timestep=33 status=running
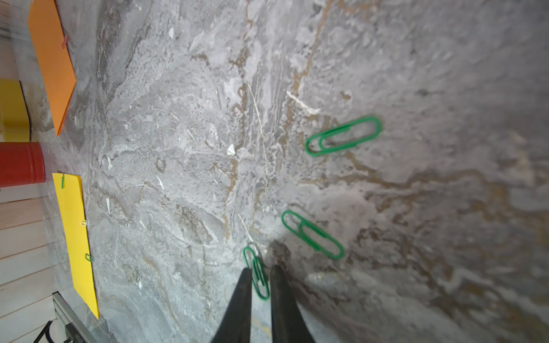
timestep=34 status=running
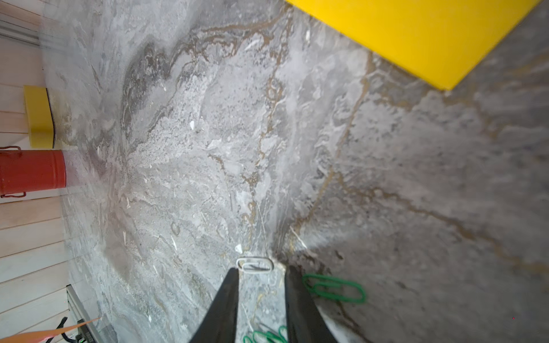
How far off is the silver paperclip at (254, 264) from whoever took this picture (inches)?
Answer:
4.5
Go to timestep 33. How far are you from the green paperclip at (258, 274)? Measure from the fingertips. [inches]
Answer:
0.5
